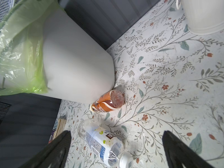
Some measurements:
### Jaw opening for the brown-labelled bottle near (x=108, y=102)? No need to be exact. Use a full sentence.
The estimated width of the brown-labelled bottle near (x=108, y=102) is 53 mm.

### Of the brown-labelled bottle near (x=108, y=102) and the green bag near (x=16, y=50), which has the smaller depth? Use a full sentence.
Between the brown-labelled bottle near (x=108, y=102) and the green bag near (x=16, y=50), the one closer to the camera is the green bag.

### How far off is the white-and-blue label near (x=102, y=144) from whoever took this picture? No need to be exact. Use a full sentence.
The distance from the camera to the white-and-blue label near (x=102, y=144) is 238 mm.

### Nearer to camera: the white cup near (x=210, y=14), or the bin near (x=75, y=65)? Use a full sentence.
Between the white cup near (x=210, y=14) and the bin near (x=75, y=65), the one more in the foreground is the white cup.

